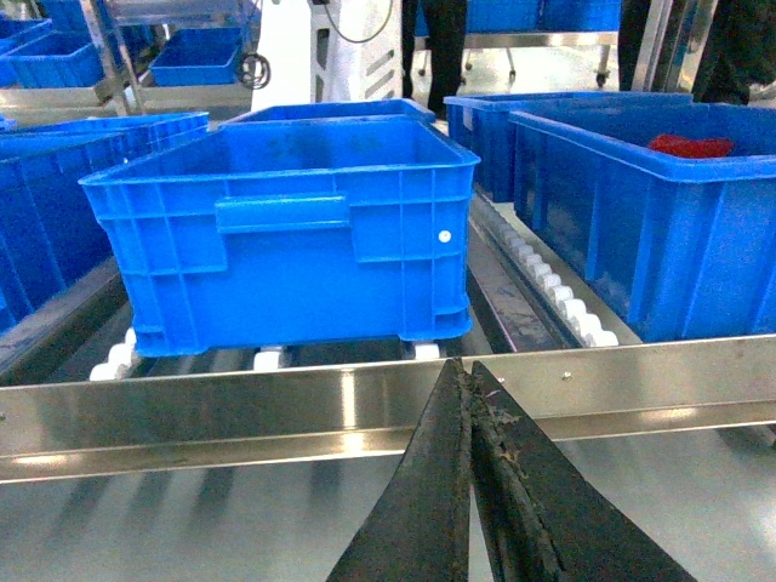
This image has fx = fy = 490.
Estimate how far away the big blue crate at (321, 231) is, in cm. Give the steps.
Physical span ≈ 29.1 cm
Endpoints: (113, 245), (465, 223)
Span in pixels = √((465 - 113)² + (245 - 223)²) = 353 px
Depth = focal length × physical span / span in pixels = 490 × 29.1 / 353 = 40.4 cm
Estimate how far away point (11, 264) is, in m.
0.518
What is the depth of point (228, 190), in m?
0.377
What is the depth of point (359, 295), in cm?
41.9
